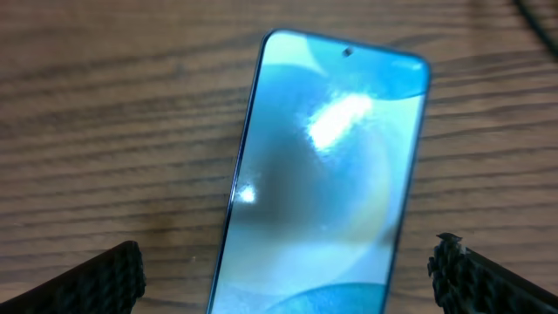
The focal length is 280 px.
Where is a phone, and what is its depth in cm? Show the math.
Position in the image: (336, 107)
Edge pixels: (236, 168), (405, 202)
Size in the image = √((405 - 236)² + (202 - 168)²) = 172 px
Physical size ≈ 7.5 cm
Depth = focal length · physical size / size in the image = 280 · 7.5 / 172 = 12.2 cm
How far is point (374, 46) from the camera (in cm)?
13.2
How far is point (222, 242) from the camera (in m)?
0.12
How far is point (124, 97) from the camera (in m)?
0.13
